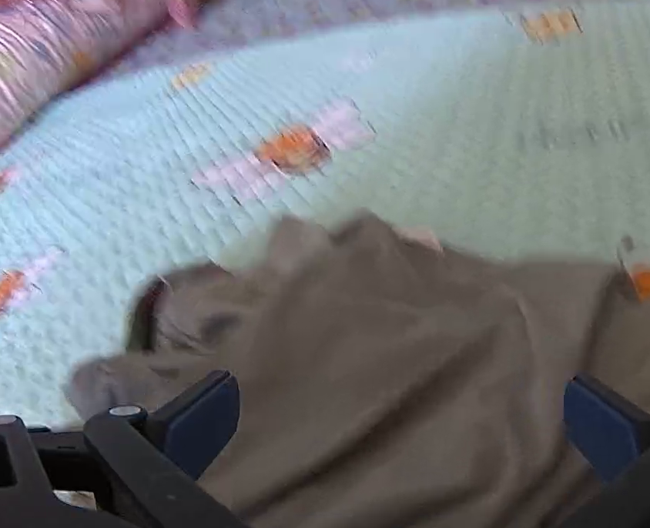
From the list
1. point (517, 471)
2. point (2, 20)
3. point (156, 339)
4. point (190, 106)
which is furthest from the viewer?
point (2, 20)

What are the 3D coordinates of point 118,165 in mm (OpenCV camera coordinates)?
(-260, -119, 678)

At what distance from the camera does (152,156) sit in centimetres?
65.8

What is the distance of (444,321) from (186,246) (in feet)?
0.89

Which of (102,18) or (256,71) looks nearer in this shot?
(256,71)

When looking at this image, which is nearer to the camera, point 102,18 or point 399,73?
point 399,73

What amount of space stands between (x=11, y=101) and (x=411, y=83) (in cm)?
81.8

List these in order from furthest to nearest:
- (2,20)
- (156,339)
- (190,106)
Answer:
(2,20) > (190,106) > (156,339)

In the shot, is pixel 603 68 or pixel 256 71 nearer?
pixel 603 68

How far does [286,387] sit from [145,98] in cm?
76.3

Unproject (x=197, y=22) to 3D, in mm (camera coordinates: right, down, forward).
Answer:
(-335, -598, 1334)

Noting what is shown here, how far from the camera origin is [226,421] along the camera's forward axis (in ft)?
0.42

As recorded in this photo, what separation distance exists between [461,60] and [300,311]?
0.45 meters

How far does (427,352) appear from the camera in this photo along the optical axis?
0.761ft

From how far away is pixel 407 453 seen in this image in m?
0.19

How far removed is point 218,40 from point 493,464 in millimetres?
1077

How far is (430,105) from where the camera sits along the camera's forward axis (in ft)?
1.75

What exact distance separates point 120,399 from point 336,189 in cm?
25.5

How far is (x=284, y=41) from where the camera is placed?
2.969 ft

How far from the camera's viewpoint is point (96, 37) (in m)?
1.17

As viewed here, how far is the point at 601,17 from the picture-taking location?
0.62 metres

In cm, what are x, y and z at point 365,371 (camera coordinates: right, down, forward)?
(1.6, 4.4, 23.3)

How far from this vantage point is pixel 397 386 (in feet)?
0.71
